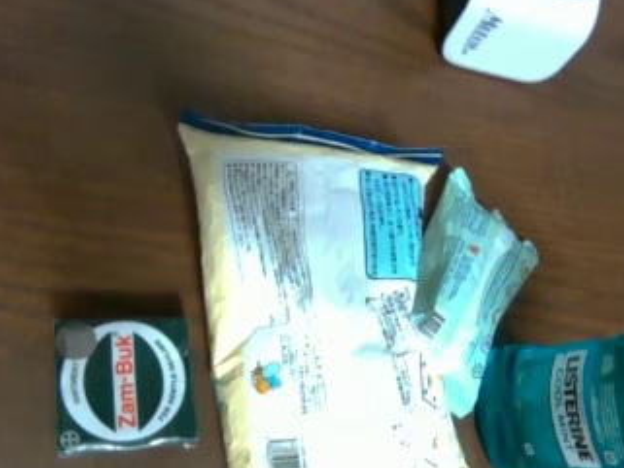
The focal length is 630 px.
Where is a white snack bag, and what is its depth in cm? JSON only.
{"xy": [337, 422], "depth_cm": 30.5}
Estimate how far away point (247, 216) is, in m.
0.30
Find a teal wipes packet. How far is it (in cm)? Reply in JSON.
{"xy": [479, 261], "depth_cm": 36.0}
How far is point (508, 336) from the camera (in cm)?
39.9
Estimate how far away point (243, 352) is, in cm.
31.0
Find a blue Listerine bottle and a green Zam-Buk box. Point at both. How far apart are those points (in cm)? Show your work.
Blue Listerine bottle: at (609, 406), depth ≈ 28.9 cm
Green Zam-Buk box: at (125, 356), depth ≈ 29.3 cm
Offset in the image plane ≈ 22.4 cm
Depth offset = 29.3 − 28.9 = 0.4 cm
Straight-line distance = √(offset in the image plane² + depth offset²) = √(22.4² + 0.4²) = 22.4 cm
